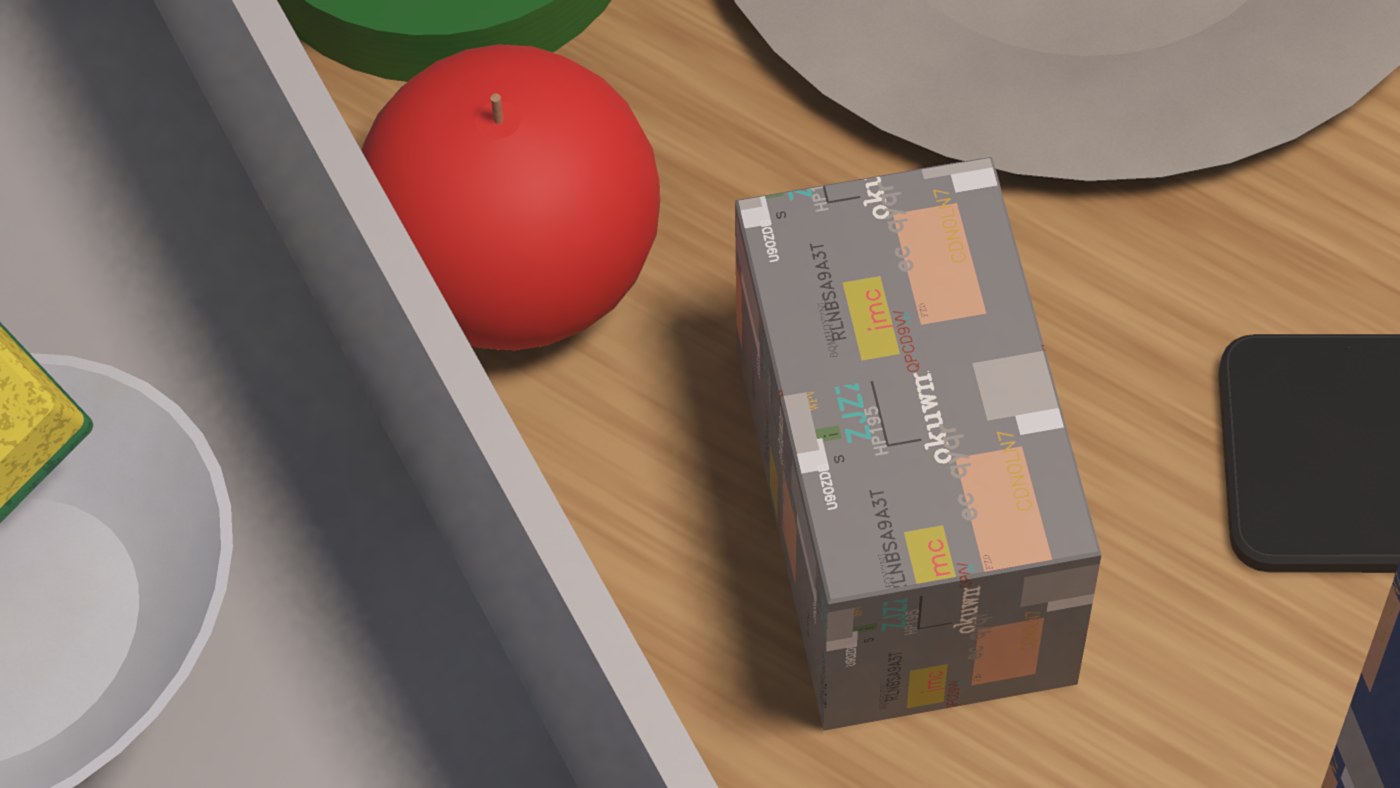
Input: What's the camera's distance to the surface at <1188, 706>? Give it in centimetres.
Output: 91.2
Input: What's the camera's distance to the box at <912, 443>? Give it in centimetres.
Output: 86.4
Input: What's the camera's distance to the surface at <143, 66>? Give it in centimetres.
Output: 100.9
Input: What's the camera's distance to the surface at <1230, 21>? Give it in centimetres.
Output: 100.9
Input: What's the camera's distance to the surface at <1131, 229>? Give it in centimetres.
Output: 98.1
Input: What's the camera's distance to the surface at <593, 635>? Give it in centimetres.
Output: 79.1
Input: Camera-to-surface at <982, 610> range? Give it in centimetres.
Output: 86.4
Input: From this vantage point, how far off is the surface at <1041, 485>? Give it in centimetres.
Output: 85.8
